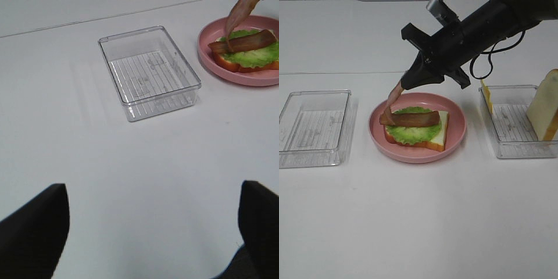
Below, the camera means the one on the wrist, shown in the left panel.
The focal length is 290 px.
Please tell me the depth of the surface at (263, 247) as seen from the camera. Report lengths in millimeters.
Approximately 100 mm.
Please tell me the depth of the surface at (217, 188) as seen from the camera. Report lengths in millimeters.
Approximately 390 mm.
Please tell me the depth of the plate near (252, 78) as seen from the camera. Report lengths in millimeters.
Approximately 484 mm.
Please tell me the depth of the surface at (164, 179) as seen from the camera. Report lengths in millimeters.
Approximately 404 mm.
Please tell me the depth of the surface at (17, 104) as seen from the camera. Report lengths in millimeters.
Approximately 510 mm.
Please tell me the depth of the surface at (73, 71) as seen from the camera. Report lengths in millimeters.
Approximately 560 mm.
